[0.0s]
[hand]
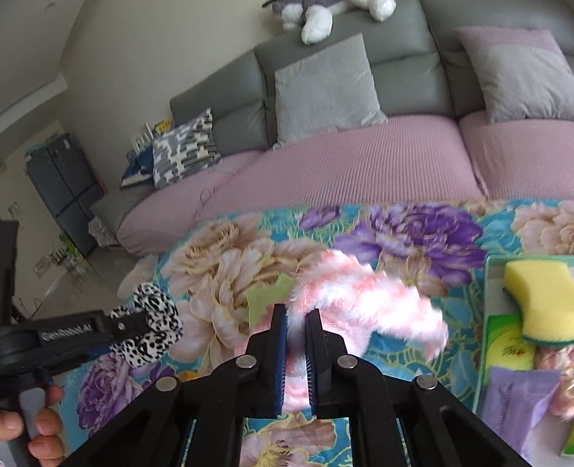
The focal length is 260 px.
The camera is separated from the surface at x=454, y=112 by 68.6 cm.
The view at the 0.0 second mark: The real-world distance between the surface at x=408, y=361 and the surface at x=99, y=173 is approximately 411.5 cm.
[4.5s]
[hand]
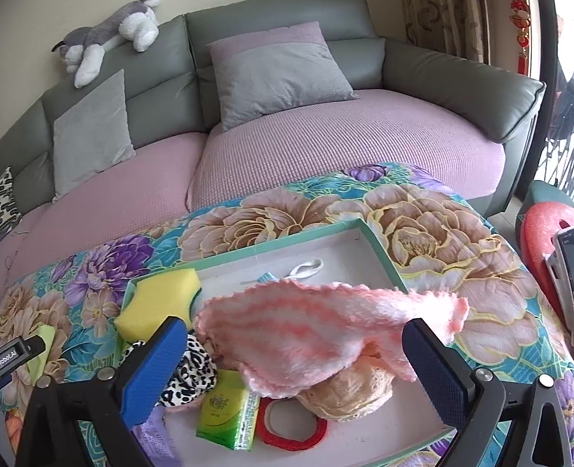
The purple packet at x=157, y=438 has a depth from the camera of 14.6 cm.
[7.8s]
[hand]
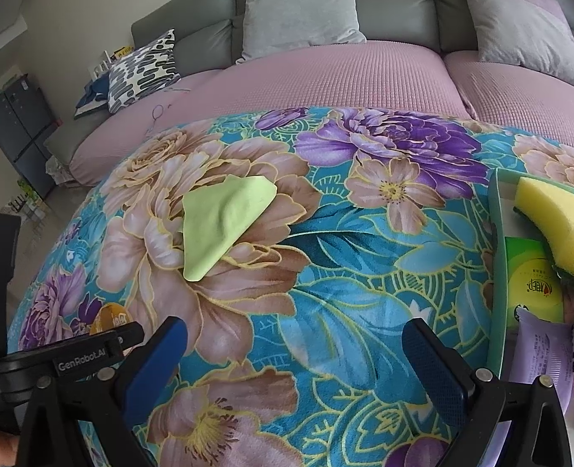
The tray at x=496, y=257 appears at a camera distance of 12.7 cm.
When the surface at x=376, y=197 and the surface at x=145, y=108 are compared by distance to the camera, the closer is the surface at x=376, y=197.
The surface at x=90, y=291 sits 22.8 cm from the camera.
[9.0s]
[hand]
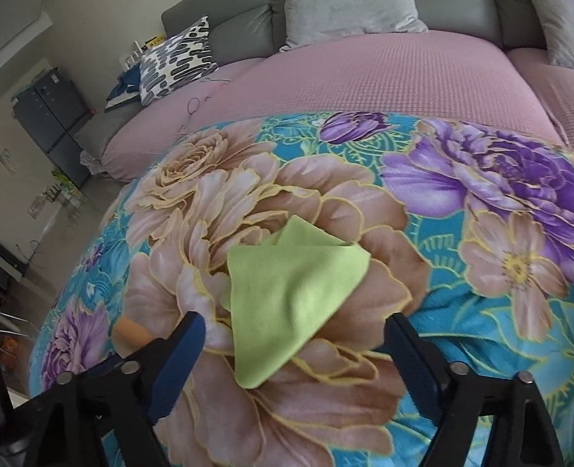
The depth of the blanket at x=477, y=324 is 10.6 cm.
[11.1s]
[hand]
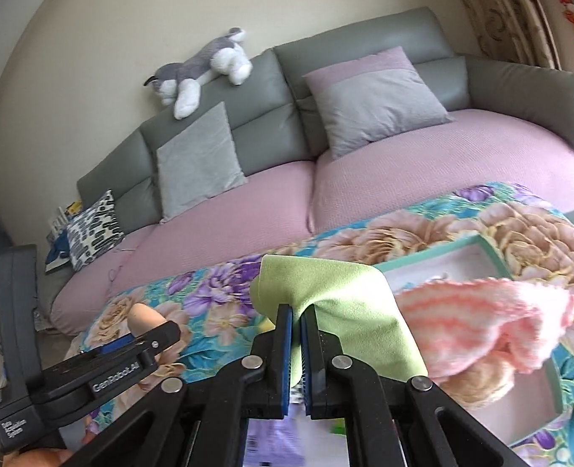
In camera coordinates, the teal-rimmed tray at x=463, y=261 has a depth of 26.1 cm.
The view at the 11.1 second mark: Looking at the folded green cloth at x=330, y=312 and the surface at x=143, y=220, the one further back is the surface at x=143, y=220.
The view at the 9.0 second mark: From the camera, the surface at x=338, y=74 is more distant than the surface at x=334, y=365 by 23.5 cm.
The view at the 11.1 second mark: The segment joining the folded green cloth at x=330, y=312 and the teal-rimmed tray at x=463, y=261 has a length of 23.9 cm.
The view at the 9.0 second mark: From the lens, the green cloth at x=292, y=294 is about 13.9 cm away.
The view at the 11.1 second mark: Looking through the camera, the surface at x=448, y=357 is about 13.9 cm away.
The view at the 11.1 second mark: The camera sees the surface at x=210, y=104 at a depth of 99.5 cm.
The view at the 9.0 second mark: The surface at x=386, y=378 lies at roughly 11.1 cm from the camera.
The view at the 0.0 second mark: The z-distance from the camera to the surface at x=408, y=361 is 18.8 cm.
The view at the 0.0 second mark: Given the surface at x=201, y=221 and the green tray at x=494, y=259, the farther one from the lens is the surface at x=201, y=221.
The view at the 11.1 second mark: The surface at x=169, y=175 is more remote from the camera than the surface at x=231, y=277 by 50.3 cm.
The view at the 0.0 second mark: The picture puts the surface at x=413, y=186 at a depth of 41.0 cm.
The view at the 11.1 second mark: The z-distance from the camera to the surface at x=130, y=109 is 126.1 cm.
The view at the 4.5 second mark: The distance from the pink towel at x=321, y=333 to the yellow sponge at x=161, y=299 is 16.1 cm.
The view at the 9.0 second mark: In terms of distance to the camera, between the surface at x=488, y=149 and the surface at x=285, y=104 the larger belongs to the surface at x=285, y=104.
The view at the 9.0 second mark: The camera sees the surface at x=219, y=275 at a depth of 19.4 cm.
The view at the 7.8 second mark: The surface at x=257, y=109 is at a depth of 39.7 cm.
